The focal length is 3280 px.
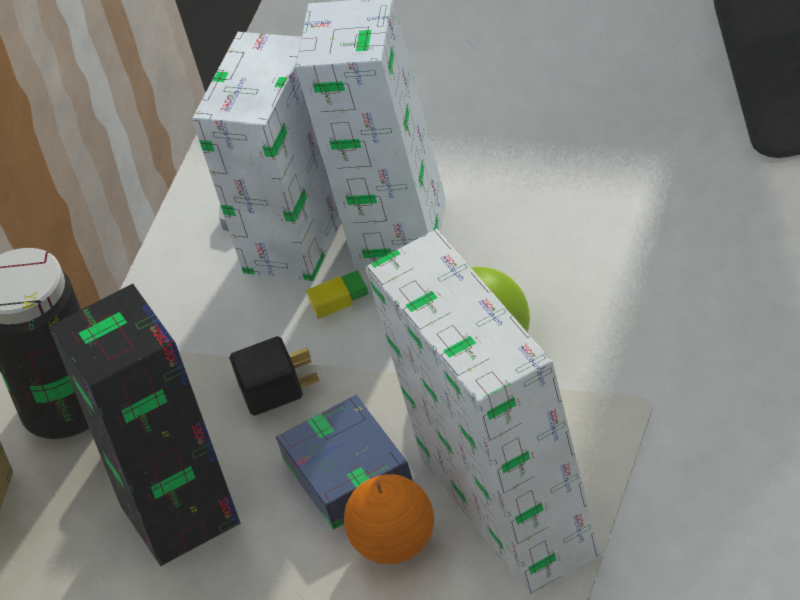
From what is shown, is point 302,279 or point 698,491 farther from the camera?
point 302,279

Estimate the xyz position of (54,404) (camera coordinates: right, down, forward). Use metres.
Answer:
(-0.262, 0.079, 2.492)

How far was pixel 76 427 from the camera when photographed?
251.4cm

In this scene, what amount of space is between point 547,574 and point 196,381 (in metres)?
0.366

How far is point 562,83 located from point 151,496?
0.557 meters

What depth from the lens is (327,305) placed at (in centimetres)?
255.5

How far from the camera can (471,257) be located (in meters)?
2.579

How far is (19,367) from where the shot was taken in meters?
2.465

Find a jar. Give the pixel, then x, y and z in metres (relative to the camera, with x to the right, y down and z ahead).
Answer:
(34, 344), at (-0.272, 0.033, 2.446)

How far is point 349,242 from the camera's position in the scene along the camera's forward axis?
2.574m

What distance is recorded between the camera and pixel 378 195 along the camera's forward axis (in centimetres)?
253.3

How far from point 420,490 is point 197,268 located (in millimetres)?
367

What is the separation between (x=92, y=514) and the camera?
8.088ft

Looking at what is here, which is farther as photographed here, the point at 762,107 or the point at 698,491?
the point at 762,107

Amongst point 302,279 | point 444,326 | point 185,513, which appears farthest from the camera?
point 302,279

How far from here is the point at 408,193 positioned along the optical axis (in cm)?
252.7

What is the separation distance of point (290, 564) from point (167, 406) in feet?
0.526

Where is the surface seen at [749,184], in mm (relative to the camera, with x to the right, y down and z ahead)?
(274, -91, 2574)
